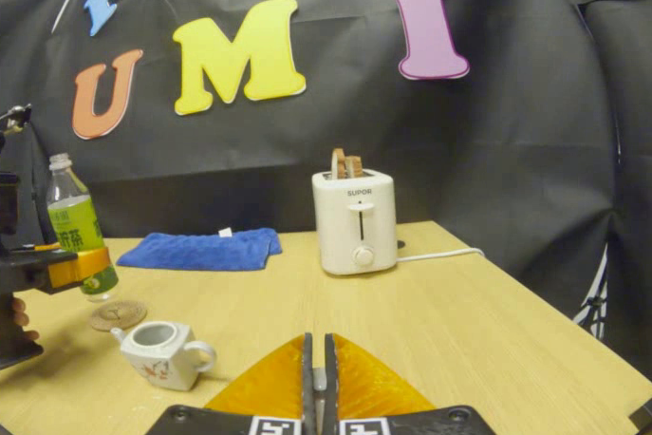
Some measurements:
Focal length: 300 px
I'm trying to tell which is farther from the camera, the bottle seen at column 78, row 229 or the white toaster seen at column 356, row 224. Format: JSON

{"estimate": "white toaster"}

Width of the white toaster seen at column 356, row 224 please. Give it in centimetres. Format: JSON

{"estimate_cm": 12.0}

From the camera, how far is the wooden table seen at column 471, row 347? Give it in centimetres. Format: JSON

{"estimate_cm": 24.5}

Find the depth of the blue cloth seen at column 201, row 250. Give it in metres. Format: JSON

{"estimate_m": 0.590}

